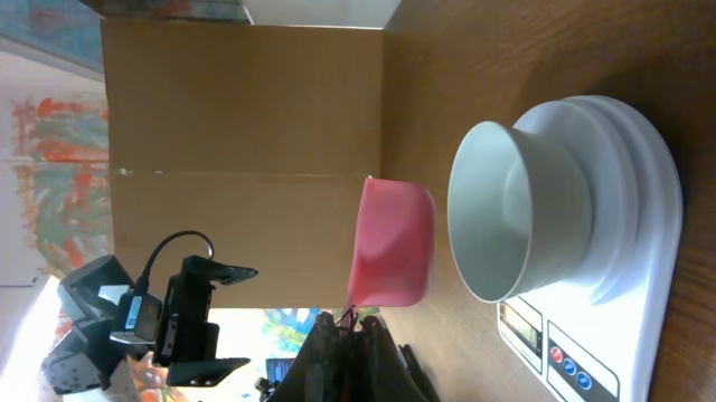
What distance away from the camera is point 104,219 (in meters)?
2.483

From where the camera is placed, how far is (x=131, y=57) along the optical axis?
0.976 meters

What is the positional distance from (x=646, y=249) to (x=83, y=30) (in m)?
2.152

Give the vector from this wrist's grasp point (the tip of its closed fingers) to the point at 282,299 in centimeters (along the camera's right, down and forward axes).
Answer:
(-21.9, 26.7, 100.5)

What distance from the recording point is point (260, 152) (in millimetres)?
1033

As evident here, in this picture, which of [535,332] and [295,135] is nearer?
[535,332]

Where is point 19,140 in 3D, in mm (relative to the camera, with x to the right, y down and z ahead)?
(-2201, -397, 2360)

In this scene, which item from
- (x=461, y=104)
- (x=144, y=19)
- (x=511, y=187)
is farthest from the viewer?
(x=144, y=19)

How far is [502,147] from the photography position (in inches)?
10.55

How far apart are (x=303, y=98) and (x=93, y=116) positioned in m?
2.113

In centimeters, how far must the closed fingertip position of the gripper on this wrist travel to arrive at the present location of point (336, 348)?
1.5

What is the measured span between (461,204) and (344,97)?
0.796 metres

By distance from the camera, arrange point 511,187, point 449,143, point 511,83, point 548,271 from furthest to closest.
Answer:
point 449,143 > point 511,83 > point 511,187 > point 548,271

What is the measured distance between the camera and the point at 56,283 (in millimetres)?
2367

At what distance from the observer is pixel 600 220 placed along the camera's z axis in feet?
0.659

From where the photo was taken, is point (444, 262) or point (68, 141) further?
point (68, 141)

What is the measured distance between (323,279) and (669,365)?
953 millimetres

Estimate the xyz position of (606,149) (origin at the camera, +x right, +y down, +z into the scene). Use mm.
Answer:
(139, -28, 198)

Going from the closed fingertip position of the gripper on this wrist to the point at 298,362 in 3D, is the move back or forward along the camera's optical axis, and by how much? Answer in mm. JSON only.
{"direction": "back", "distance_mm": 27}

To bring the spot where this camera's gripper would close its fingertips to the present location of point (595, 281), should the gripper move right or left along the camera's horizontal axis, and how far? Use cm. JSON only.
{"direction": "right", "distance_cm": 14.0}

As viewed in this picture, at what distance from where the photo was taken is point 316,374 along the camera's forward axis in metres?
0.064

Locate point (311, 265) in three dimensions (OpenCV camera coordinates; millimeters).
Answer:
(-130, 195, 1093)

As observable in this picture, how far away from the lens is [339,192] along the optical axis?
1.069 metres

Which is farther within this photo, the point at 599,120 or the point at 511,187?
the point at 511,187

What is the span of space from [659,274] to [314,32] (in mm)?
992

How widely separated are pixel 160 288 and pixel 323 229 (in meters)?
0.510

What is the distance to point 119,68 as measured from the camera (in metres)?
0.977
